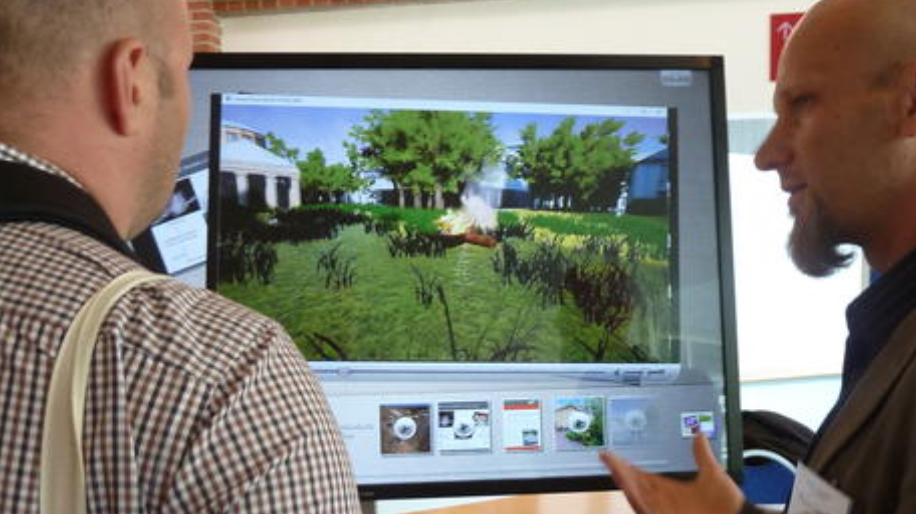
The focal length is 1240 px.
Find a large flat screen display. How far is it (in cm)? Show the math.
Location: (477, 255)
Opposite edges: (183, 155), (734, 348)
Size in pixels = sqrt((734 - 183)^2 + (348 - 155)^2) = 584 px
Actual size ≈ 75.2 cm
Distance from the camera = focal length * actual size / size in pixels = 1240 * 75.2 / 584 = 159.7 cm
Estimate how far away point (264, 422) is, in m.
0.906
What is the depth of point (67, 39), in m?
0.971
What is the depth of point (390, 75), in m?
1.590
